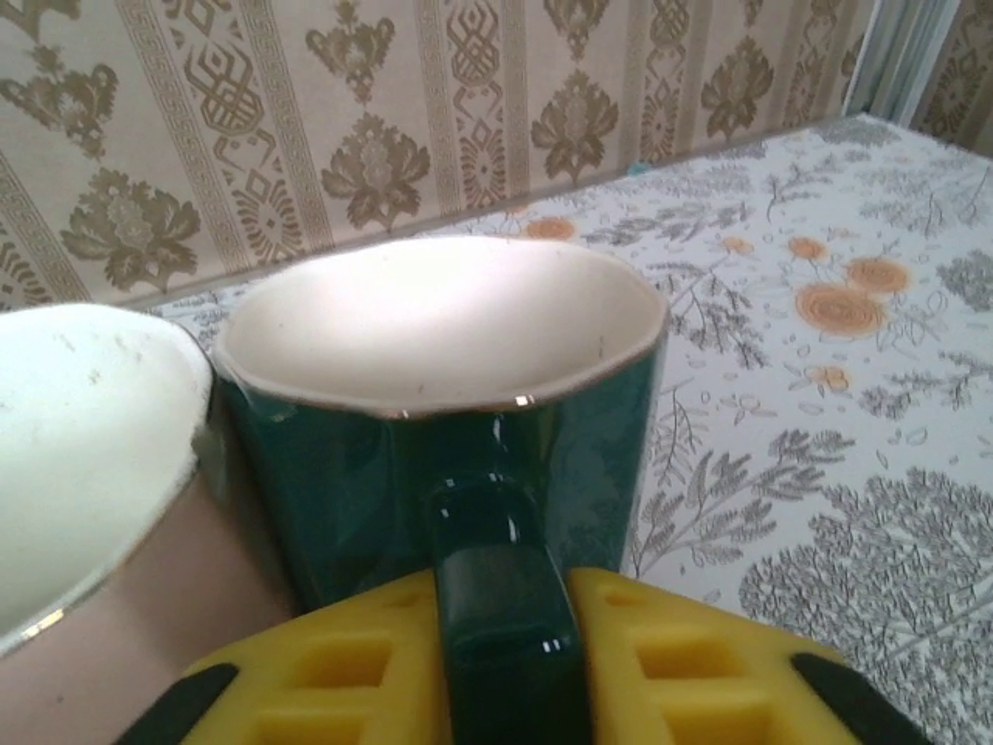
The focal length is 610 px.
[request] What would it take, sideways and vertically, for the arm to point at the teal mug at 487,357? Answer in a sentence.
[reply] Lining up the fingers on the teal mug at 487,357 means moving them 0.5 centimeters to the left and 1.4 centimeters up.
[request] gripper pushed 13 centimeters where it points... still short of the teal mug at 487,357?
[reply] No
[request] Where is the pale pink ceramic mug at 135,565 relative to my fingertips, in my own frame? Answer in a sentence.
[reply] The TCP reaches the pale pink ceramic mug at 135,565 after a tool-frame translation of 5.7 centimeters to the left, 0.7 centimeters up and 0.1 centimeters back.
